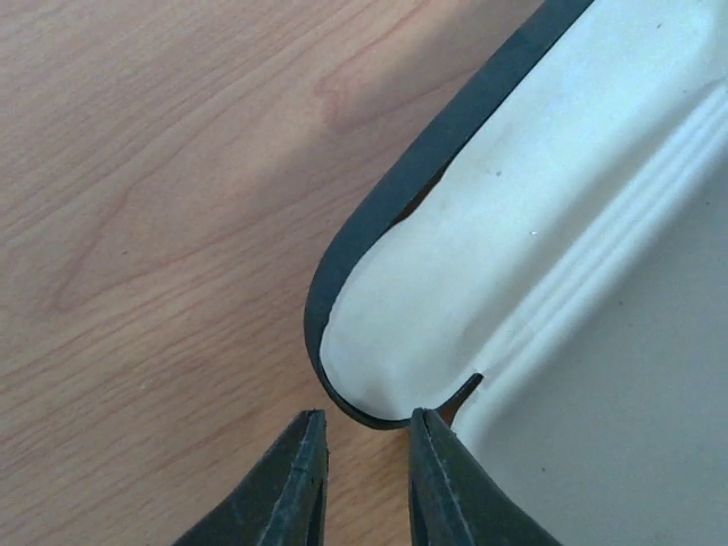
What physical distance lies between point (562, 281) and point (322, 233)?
69 millimetres

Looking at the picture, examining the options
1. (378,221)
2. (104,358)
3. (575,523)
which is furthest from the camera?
(104,358)

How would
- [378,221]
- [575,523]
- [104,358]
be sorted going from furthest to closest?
[104,358] > [575,523] > [378,221]

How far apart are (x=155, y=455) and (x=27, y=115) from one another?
5.20 inches

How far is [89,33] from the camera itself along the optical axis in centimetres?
16.9

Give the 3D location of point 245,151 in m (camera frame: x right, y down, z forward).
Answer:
(-0.038, -0.041, 0.147)

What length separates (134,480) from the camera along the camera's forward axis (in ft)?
0.405

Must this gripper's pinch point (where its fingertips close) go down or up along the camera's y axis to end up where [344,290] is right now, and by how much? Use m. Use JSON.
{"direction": "up", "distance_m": 0.032}

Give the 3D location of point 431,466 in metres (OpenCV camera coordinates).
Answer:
(0.012, 0.032, 0.073)

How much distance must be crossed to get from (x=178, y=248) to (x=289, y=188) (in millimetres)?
40

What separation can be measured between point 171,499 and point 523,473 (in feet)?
0.310

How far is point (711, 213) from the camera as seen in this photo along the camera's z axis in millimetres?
123

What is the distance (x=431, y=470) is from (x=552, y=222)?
78 millimetres

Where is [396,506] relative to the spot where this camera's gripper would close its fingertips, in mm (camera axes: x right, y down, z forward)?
(8, 25, 19)

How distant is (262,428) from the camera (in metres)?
0.123

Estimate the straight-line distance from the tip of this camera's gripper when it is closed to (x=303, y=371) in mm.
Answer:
37

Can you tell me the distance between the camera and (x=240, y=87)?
154 millimetres

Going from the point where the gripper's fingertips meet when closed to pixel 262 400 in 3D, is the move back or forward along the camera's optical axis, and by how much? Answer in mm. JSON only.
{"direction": "forward", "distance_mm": 30}

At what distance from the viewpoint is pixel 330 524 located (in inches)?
4.53

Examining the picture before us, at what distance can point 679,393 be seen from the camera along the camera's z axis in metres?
0.114

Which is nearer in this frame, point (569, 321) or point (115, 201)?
point (569, 321)

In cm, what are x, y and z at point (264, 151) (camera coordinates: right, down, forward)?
(-3.2, -4.0, 14.6)

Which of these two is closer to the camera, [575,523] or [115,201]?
[575,523]

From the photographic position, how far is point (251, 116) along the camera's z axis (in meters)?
0.151

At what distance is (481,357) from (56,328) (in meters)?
0.129

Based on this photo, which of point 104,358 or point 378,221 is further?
point 104,358

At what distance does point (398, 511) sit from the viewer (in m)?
0.114
